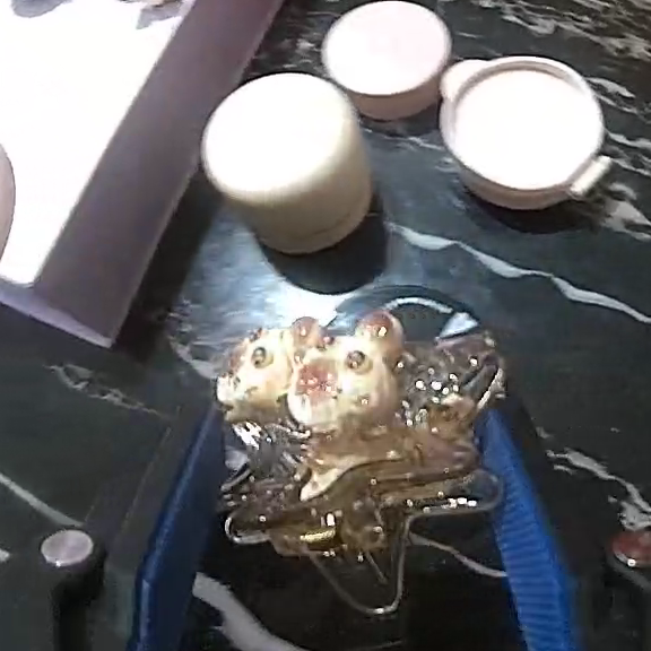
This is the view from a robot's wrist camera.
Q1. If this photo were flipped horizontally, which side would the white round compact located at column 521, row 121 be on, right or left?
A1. left

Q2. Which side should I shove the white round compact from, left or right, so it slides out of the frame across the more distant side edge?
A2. right

